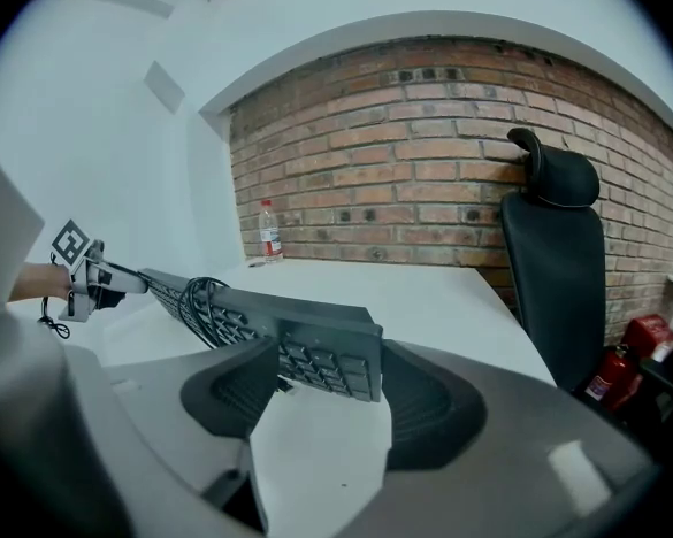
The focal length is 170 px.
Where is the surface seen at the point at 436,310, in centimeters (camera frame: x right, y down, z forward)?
(17.2, 7.4, 27.6)

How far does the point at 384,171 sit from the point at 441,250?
10.51 inches

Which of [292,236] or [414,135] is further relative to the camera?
[292,236]

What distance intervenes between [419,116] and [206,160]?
2.516ft

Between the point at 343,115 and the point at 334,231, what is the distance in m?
0.361

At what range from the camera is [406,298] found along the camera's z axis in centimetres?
32.6

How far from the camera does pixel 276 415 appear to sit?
128mm

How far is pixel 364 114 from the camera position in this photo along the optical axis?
1.273 feet

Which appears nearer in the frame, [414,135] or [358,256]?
[414,135]

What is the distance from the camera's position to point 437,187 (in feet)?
1.293

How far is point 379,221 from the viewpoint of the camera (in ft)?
1.586

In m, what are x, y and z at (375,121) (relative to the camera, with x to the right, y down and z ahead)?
(0.112, -0.408, 0.386)

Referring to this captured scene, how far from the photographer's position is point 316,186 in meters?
0.516

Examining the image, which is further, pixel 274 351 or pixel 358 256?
pixel 358 256

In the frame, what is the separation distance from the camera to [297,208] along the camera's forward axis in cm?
56.7

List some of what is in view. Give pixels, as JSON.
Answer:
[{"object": "keys", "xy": [323, 361]}]

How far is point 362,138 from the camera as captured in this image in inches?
16.41

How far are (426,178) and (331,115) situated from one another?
0.339 m
